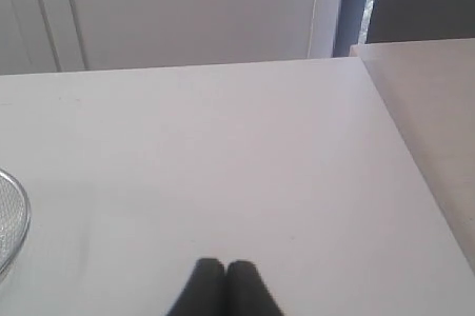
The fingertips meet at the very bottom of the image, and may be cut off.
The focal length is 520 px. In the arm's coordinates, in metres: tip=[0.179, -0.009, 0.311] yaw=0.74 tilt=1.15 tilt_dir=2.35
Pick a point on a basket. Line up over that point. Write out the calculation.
Basket: at (23, 215)
Spot straight below the gripper: below the picture
Gap right in the picture ≈ -0.209 m
Gap up in the picture ≈ 0.255 m
Picture right, in the arm's axes = (cos(yaw), sin(yaw)) = (cos(0.74), sin(0.74)) = (0.738, 0.674)
Picture up, in the arm's axes = (-sin(yaw), cos(yaw)) = (-0.674, 0.738)
Move = gap right * picture right + gap up * picture up = -0.209 * (0.738, 0.674) + 0.255 * (-0.674, 0.738) = (-0.326, 0.047) m
Target = tip + move = (0.179, -0.009) + (-0.326, 0.047) = (-0.147, 0.038) m
Distance to move = sqrt((-0.326)^2 + 0.047^2) = 0.329 m
Already lined up (within 0.02 m)? 0.329 >= 0.02, so no
